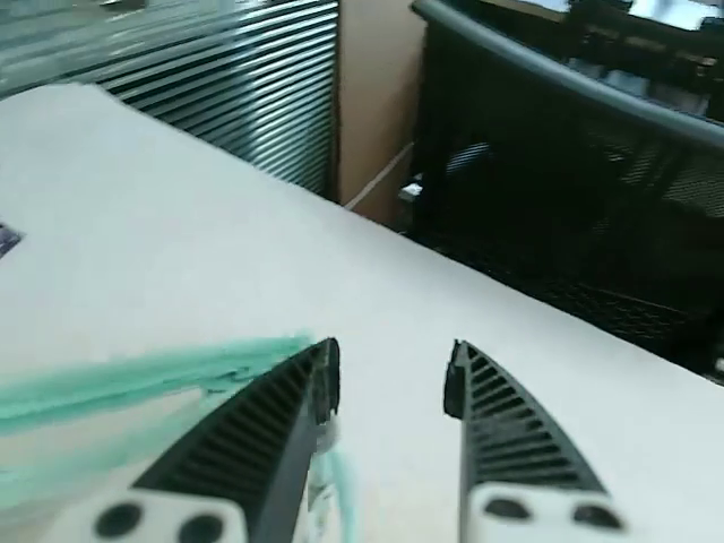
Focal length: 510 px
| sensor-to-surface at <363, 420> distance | 37.3 centimetres |
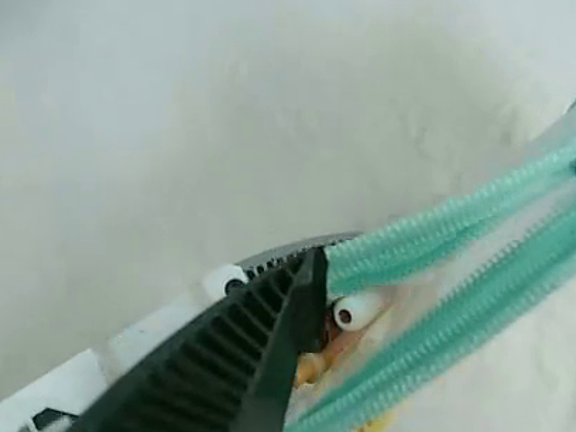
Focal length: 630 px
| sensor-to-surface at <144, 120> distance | 39.8 centimetres |
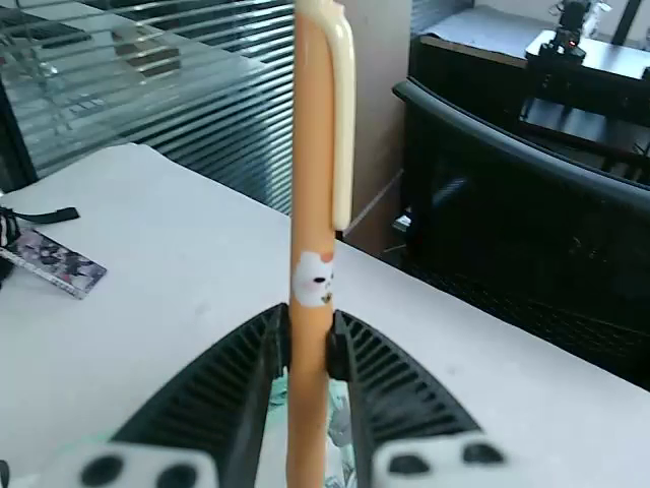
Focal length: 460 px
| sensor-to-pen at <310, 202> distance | 11.8 centimetres |
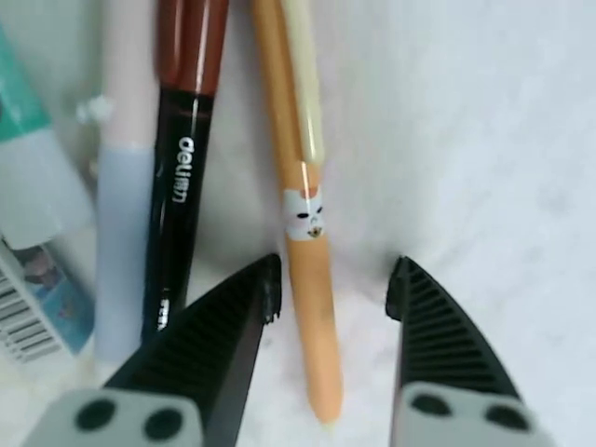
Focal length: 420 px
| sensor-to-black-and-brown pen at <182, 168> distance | 11.6 centimetres |
